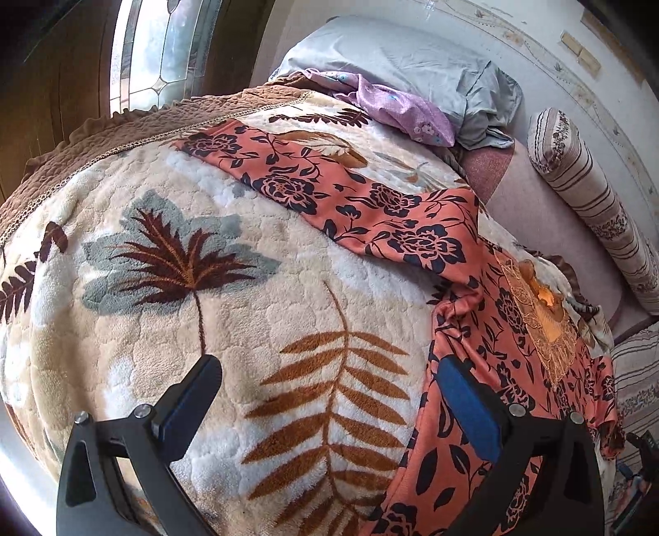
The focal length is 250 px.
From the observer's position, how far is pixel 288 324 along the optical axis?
0.163 metres

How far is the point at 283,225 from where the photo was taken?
0.217 meters

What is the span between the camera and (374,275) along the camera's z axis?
22.2 centimetres

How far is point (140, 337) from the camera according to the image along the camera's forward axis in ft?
0.389

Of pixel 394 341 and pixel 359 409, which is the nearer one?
pixel 359 409

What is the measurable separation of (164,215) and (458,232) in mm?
264

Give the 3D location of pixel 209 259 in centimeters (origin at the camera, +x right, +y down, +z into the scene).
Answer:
(-8.6, -1.7, 16.8)

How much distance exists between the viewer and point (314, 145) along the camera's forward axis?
1.100ft

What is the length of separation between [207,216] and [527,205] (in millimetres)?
643

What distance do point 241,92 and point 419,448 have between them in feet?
1.976

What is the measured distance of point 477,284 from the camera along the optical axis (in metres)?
0.179

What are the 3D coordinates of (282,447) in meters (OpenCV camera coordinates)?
(-0.025, 0.088, 0.114)

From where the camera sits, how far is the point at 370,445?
0.428 feet

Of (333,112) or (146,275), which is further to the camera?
(333,112)

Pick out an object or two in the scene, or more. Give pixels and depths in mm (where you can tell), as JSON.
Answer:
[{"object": "cream leaf-patterned blanket", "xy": [206, 289], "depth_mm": 153}, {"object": "window", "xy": [161, 50]}, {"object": "purple floral cloth", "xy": [404, 111], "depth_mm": 388}, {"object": "grey pillow", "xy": [396, 62]}, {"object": "striped bolster", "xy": [593, 198]}]

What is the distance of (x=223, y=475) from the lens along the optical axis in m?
0.093

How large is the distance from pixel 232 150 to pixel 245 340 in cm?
23.4

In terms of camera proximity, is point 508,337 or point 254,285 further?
point 508,337
